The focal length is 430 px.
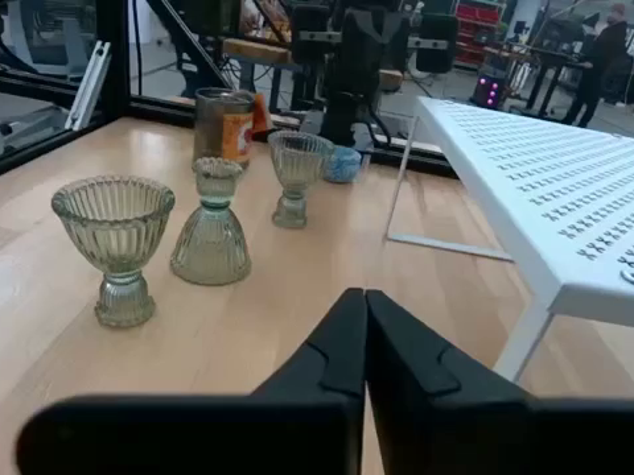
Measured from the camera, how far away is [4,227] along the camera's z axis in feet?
1.24

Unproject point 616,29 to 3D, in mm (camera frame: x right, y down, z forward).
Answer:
(2344, -1629, 3255)

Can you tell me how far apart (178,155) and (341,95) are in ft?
0.84

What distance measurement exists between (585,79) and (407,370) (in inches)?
166.21

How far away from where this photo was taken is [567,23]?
329.8 centimetres

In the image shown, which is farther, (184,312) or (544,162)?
(184,312)

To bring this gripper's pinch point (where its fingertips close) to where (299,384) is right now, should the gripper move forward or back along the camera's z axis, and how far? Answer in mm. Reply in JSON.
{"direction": "back", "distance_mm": 48}

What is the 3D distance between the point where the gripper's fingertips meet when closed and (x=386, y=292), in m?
0.28

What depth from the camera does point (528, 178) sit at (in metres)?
0.23

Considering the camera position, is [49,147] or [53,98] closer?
[49,147]

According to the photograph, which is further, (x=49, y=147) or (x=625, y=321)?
(x=49, y=147)

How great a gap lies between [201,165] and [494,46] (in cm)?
378.5

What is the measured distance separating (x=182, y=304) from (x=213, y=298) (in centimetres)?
2.4

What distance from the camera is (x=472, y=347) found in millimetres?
337

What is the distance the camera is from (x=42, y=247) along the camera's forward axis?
35.9 centimetres

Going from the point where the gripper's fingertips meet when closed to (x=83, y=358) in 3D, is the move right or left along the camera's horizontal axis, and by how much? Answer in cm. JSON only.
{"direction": "left", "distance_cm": 15.8}

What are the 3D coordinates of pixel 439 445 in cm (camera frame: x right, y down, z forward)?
(1.6, 2.7, 5.6)

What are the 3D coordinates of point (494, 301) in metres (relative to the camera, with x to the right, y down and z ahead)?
(0.169, 0.061, 0.401)

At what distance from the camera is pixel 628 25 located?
3.24m

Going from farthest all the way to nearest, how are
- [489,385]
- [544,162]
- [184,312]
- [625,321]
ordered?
[184,312], [544,162], [625,321], [489,385]

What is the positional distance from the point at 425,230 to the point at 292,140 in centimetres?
19.3

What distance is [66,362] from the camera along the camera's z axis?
263mm

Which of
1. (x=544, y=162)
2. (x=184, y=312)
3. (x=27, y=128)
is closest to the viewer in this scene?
(x=544, y=162)

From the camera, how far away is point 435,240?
489mm

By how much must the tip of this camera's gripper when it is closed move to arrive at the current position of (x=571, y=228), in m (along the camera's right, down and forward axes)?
(0.092, -0.022, 0.065)

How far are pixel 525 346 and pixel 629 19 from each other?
423.3 cm

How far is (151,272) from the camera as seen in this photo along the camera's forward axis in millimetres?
354
